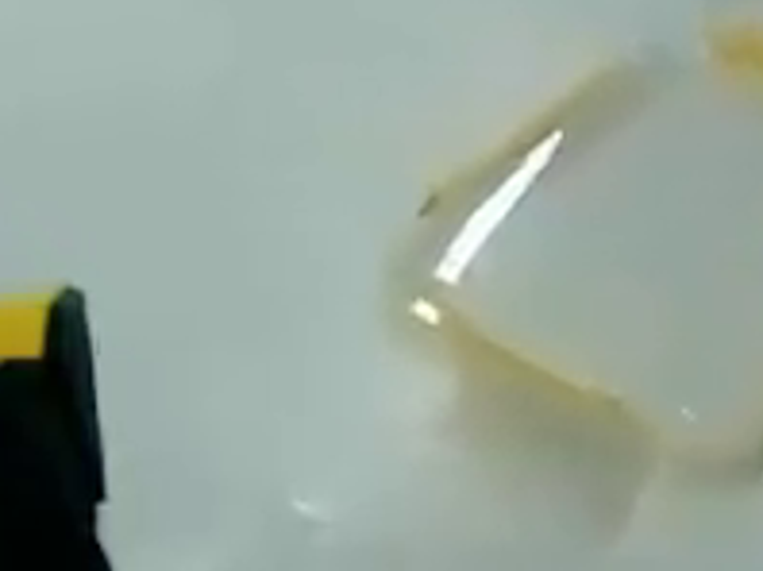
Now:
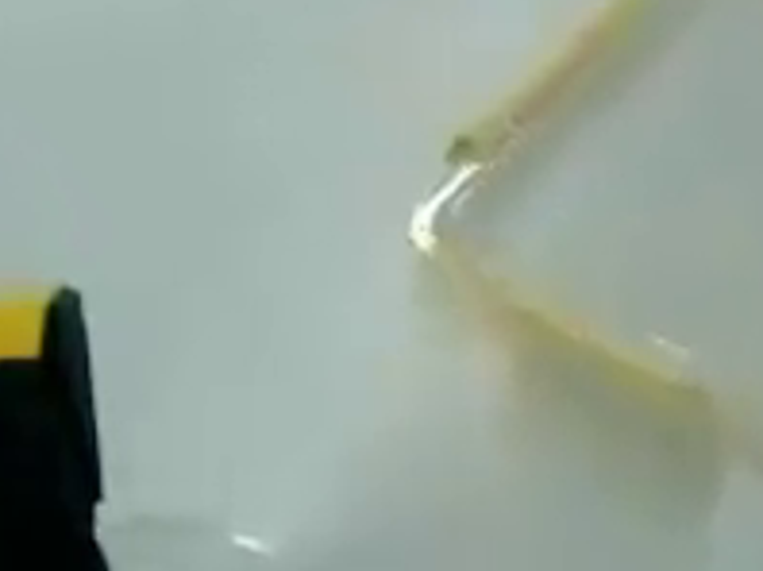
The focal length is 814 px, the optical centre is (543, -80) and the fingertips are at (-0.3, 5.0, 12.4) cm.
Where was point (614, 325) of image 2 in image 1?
[560, 355]
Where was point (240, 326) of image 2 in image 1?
[231, 344]
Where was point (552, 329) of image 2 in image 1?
[508, 356]
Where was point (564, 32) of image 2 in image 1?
[532, 109]
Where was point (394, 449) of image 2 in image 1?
[360, 451]
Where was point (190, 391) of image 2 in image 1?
[184, 397]
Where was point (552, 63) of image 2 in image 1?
[519, 135]
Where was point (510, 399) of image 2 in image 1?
[467, 415]
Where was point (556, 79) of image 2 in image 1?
[522, 148]
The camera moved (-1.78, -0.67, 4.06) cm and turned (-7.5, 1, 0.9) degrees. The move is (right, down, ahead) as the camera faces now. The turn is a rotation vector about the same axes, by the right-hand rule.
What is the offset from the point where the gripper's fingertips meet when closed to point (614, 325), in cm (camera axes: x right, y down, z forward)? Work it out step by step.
Match in image 1: (560, 355)
Lens distortion: too large to triangulate
Estimated depth ≈ 20.3 cm
Right of the camera ≈ 2.0 cm
Down from the camera ≈ 11.1 cm
Offset = (right, down, depth) − fingertips = (2.0, 11.1, 20.3) − (-0.3, 5.0, 12.4) = (2.3, 6.1, 7.9) cm
If I closed now, would that point be between the fingertips? no
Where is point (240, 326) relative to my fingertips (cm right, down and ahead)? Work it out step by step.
Match in image 1: (231, 344)
Lens distortion: too large to triangulate
Estimated depth ≈ 19.3 cm
Right of the camera ≈ -8.4 cm
Down from the camera ≈ 11.2 cm
Offset = (right, down, depth) − fingertips = (-8.4, 11.2, 19.3) − (-0.3, 5.0, 12.4) = (-8.1, 6.2, 6.9) cm
If I closed now, would that point be between the fingertips? no
